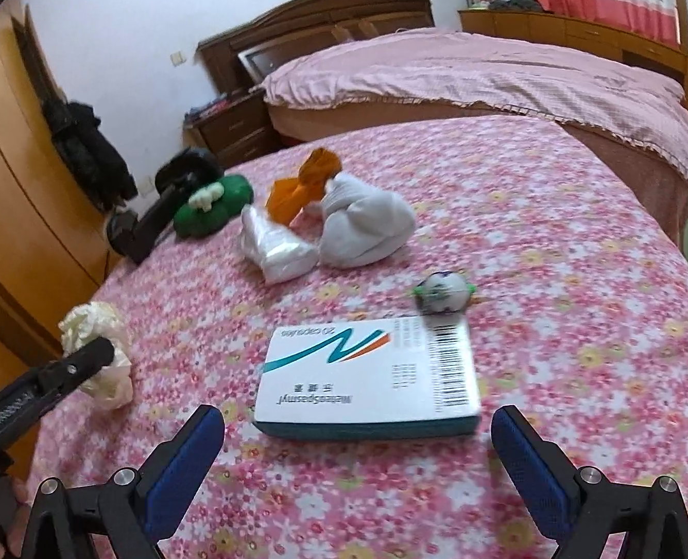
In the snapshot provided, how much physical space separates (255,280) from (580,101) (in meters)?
0.802

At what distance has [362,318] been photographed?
0.164m

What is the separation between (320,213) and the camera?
232 mm

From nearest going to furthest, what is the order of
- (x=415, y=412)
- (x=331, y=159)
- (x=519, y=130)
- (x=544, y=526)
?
(x=544, y=526) < (x=415, y=412) < (x=331, y=159) < (x=519, y=130)

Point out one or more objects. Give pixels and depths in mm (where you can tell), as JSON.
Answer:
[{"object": "small green-white toy", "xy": [445, 293], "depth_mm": 123}, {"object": "clear plastic wrapper", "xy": [274, 252]}, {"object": "green plush", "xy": [217, 208], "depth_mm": 287}, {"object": "orange wrapper", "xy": [305, 179], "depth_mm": 220}]

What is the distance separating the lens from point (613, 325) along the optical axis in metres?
0.115

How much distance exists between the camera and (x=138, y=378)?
18.6 cm

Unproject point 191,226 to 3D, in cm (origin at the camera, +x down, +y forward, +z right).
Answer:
(-5.6, 29.1, -15.2)

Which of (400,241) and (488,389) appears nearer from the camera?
(488,389)

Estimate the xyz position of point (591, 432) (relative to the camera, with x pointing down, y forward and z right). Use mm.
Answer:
(59, 88, 100)

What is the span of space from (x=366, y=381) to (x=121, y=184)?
1.668 meters

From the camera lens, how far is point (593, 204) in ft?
0.577

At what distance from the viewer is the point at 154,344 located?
0.204 metres

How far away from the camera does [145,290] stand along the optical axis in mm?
262

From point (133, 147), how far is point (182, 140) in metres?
0.324

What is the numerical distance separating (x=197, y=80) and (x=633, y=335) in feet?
7.249

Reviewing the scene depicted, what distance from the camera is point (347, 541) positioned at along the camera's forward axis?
9.0cm

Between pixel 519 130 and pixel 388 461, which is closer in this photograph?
pixel 388 461
